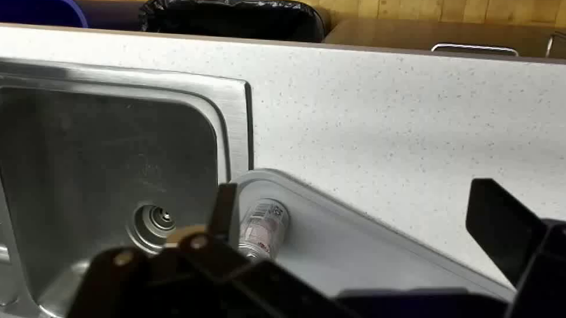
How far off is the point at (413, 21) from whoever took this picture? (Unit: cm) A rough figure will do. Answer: approximately 126cm
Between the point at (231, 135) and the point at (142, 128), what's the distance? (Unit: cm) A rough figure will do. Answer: approximately 25cm
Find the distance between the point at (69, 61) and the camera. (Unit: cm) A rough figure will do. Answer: approximately 54cm
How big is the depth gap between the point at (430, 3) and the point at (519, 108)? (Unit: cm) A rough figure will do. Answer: approximately 82cm
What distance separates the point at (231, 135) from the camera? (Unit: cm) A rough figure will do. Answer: approximately 53cm
